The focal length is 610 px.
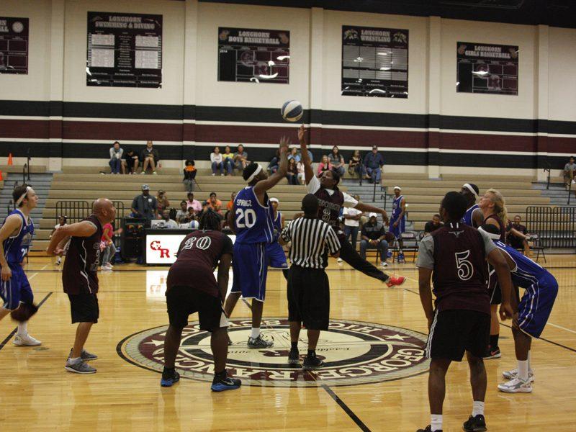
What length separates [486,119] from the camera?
25027mm

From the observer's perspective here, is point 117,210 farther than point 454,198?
Yes

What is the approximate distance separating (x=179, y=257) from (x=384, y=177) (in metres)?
18.8

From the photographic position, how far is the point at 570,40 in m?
25.9

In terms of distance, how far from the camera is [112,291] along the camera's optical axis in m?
11.1

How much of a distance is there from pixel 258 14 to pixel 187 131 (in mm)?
5237

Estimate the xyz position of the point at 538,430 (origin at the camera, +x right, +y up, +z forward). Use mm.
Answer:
(1862, -1599, 4560)

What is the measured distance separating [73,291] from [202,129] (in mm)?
17334

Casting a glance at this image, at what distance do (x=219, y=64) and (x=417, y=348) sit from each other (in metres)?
17.9

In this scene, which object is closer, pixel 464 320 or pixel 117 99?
pixel 464 320

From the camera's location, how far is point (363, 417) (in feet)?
15.6

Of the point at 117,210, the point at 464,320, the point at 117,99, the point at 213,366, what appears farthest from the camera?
the point at 117,99

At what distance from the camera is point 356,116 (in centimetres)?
2394

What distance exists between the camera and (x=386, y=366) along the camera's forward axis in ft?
20.5

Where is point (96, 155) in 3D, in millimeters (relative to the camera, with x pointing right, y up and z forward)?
(-6981, 2222, 22263)

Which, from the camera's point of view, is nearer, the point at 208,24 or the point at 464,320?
the point at 464,320

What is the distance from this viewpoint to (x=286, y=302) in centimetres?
1009

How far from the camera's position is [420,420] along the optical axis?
475cm

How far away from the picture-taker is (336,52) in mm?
23764

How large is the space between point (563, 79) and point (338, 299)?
2011 cm

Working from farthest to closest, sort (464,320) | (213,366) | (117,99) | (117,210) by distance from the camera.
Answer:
(117,99)
(117,210)
(213,366)
(464,320)

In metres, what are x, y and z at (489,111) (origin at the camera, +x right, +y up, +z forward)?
(8.23, 4.28, 25.04)

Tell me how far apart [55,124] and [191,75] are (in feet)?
16.9
